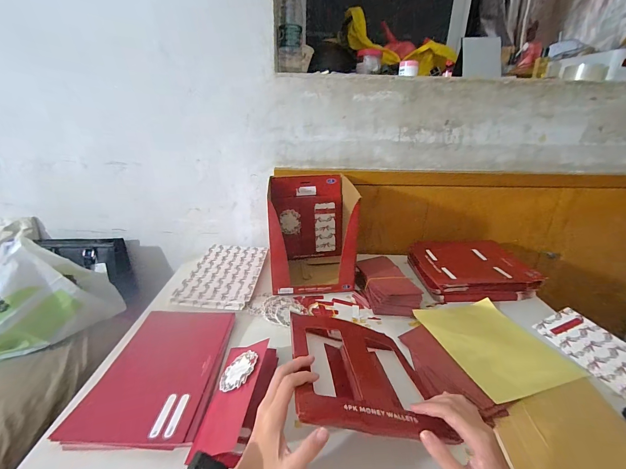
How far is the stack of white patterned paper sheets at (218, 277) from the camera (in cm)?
75.6
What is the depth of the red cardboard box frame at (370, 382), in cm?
41.3
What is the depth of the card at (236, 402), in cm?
43.4
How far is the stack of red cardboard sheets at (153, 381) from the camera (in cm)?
49.0
